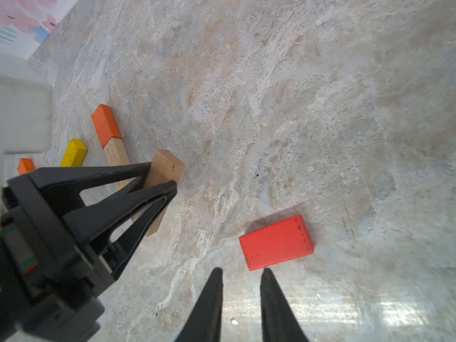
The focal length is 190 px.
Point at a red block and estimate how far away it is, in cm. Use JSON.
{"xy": [280, 243], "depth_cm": 16.9}
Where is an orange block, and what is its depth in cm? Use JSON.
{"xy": [102, 118], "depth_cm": 29.2}
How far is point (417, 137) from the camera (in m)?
0.144
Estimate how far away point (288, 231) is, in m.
0.166
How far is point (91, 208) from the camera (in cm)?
11.7
